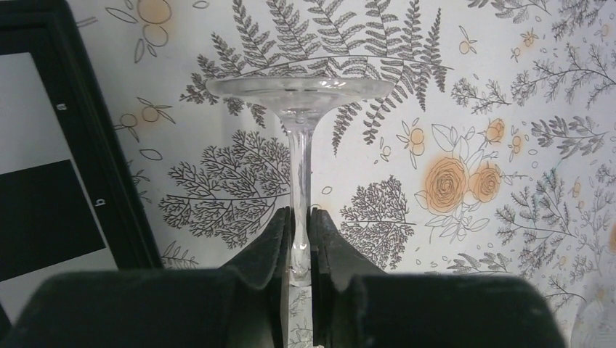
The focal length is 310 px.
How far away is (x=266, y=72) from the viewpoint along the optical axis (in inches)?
6.01

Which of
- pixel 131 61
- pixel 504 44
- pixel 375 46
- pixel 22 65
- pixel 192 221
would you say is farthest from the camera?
pixel 504 44

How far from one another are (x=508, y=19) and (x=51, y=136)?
0.27m

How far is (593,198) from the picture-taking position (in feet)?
0.95

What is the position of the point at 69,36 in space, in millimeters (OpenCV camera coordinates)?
(-82, -48, 105)

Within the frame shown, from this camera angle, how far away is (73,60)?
0.11 metres

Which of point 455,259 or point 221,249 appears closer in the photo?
point 221,249

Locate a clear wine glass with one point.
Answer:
(299, 155)

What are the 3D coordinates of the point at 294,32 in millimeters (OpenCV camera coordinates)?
(-7, -72, 155)

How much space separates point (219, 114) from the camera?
147 mm

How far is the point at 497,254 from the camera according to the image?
9.76 inches

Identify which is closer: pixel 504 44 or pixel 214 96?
pixel 214 96

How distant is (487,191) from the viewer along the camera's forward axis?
0.23 m

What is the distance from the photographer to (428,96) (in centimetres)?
19.4

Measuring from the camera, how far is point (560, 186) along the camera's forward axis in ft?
0.88

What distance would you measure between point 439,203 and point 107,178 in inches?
7.58

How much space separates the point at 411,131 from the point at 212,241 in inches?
5.22

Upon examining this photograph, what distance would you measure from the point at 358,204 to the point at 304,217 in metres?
0.07
